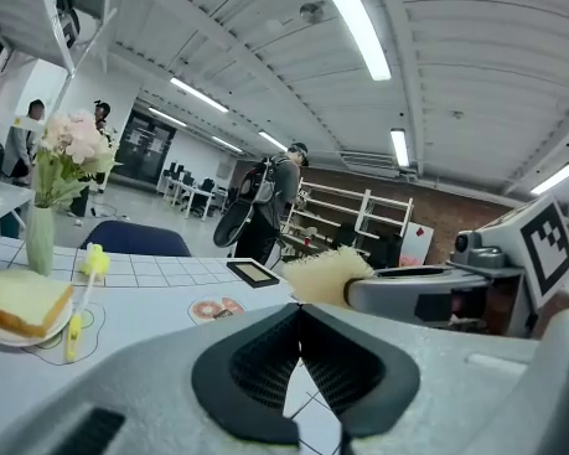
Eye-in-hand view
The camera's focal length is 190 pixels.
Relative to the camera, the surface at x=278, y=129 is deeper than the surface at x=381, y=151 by 0.55 m.
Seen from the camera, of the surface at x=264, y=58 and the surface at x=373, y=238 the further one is the surface at x=373, y=238.
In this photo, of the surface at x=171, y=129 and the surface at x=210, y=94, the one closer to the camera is the surface at x=210, y=94.
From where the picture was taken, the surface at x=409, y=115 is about 2.04 m away.
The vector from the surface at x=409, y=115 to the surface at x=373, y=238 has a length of 2.58 m.
